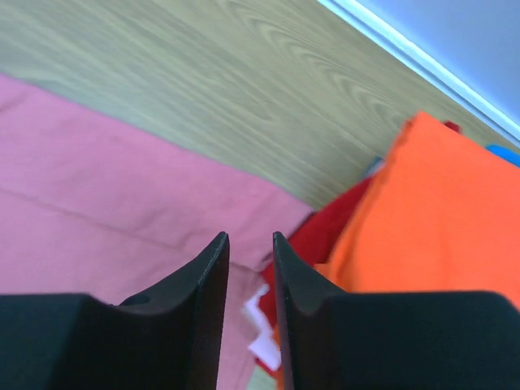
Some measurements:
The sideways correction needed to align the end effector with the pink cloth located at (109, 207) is 12.2 centimetres left.
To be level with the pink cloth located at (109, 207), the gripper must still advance 8.5 centimetres.
